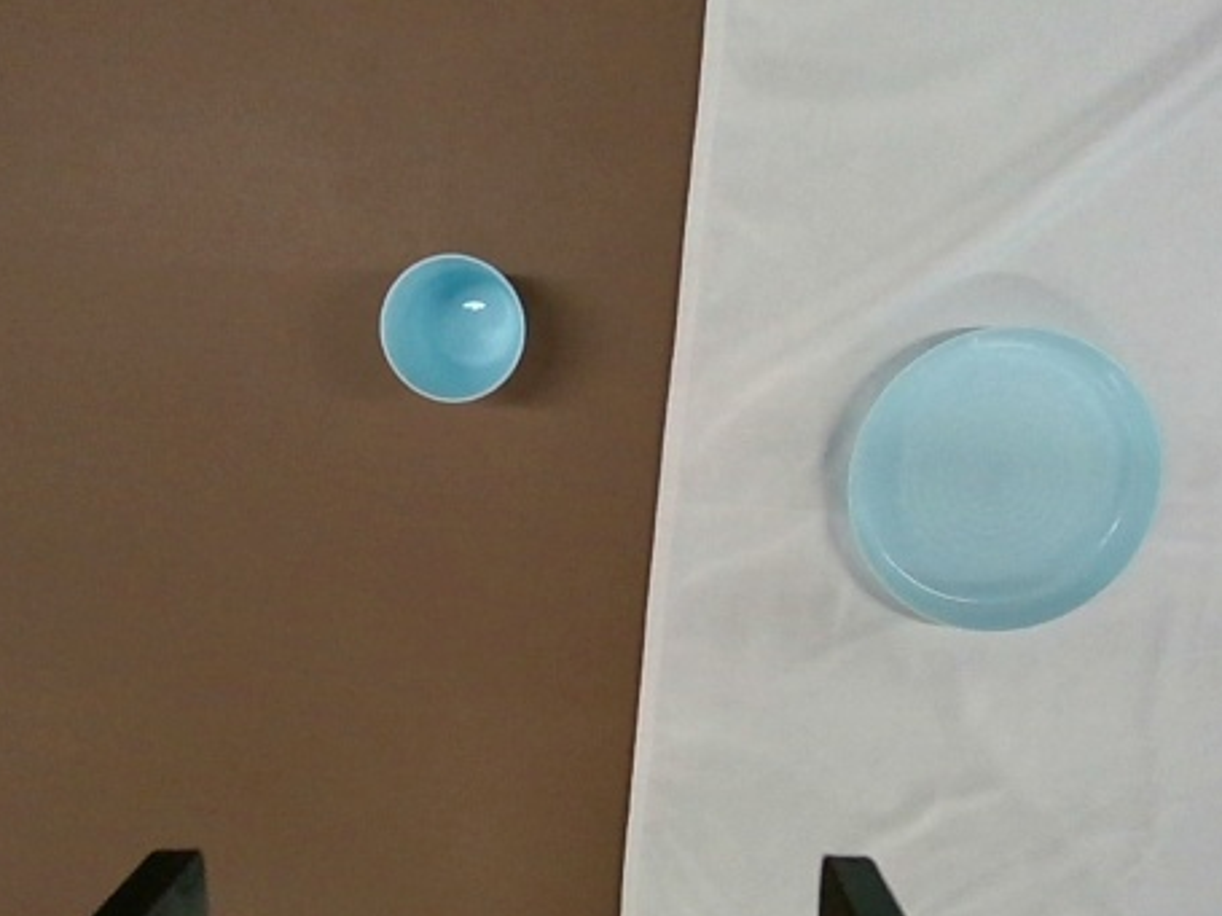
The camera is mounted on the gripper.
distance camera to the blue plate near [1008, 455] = 0.619 metres
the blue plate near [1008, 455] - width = 0.181 metres
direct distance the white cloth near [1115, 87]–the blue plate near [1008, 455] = 0.212 metres
